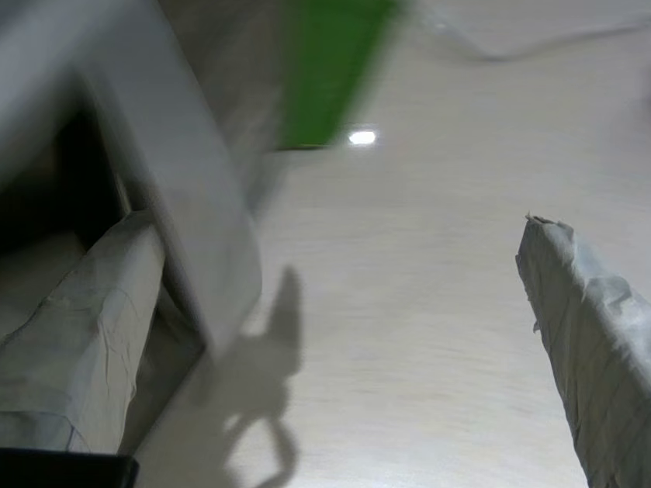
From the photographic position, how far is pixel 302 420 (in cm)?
33.4

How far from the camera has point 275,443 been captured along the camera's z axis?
0.326 meters

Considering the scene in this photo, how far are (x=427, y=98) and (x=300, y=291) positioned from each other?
215 millimetres

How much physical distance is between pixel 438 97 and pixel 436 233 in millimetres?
134

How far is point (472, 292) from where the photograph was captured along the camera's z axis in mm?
386

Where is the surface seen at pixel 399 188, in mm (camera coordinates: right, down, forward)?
(60, -45, 414)

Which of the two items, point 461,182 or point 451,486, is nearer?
point 451,486

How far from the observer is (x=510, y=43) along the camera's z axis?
0.486m

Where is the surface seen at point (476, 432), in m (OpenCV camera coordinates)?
(0.104, 0.130, 0.345)

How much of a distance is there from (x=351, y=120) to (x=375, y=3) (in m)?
0.134

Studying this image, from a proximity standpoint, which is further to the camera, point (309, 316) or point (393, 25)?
point (393, 25)

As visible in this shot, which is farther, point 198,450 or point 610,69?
point 610,69

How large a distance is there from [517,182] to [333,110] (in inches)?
6.61

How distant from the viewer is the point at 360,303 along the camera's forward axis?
37.2 centimetres

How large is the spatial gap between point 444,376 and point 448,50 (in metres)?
0.302

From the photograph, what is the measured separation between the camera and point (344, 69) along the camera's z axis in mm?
450

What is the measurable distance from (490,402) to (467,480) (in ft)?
0.182

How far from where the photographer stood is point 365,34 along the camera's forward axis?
469 mm

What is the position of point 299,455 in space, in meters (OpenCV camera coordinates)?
(-0.018, 0.140, 0.325)

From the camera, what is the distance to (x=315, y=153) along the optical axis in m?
0.420

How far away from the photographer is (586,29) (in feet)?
1.646
